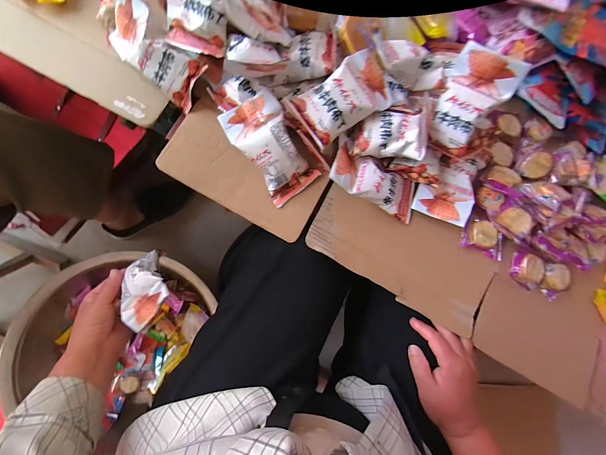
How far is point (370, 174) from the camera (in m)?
0.362
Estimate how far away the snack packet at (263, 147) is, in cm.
36.2
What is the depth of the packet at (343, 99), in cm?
34.2
